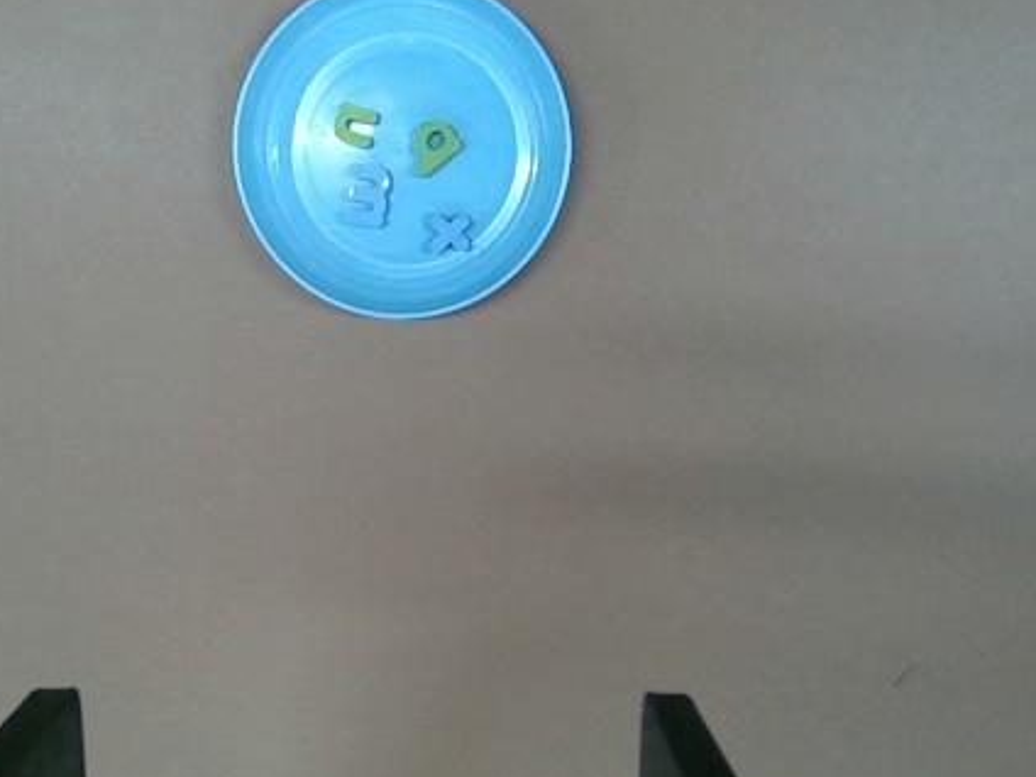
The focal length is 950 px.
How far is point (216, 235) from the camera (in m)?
0.59
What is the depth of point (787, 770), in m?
0.65
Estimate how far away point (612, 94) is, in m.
0.57
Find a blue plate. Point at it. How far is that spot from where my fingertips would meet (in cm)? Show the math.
Where the fingertips would meet: pixel (361, 747), depth ≈ 16.4 cm
Blue plate: pixel (394, 32), depth ≈ 56.3 cm
Forward = object depth − fingertip depth = 56.3 − 16.4 = 39.9 cm
Right of the fingertips ≈ -0.5 cm
Down from the fingertips ≈ -27.4 cm
Straight-line distance = √(forward² + right² + down²) = √(39.9² + (-0.5)² + (-27.4)²) = 48.4 cm
